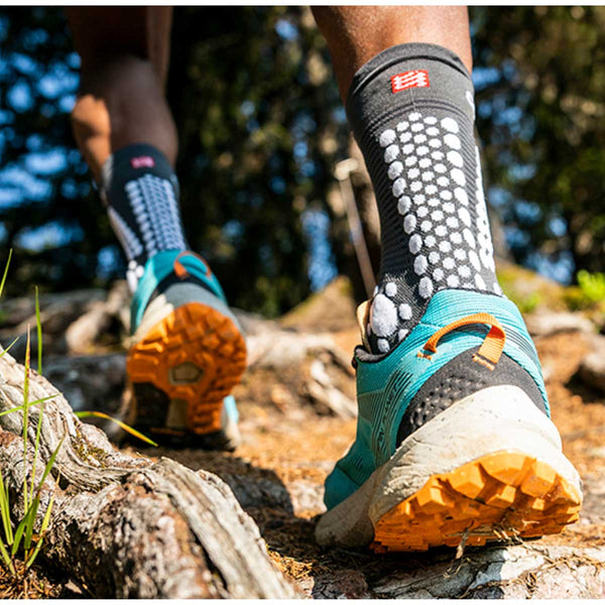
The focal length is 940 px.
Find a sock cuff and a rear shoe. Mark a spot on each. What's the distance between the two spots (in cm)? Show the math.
Sock cuff: at (414, 83), depth ≈ 57.5 cm
Rear shoe: at (451, 438), depth ≈ 48.5 cm
Difference across the image ≈ 20.4 cm
Depth difference = 57.5 − 48.5 = 9.0 cm
Total distance = √(difference across the image² + depth difference²) = √(20.4² + 9.0²) = 22.3 cm
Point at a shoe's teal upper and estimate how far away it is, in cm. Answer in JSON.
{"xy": [412, 373], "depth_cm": 53.2}
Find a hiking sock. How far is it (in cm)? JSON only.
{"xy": [419, 183], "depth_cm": 56.6}
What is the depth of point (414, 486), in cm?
48.1
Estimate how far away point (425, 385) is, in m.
0.52
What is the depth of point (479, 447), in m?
0.47
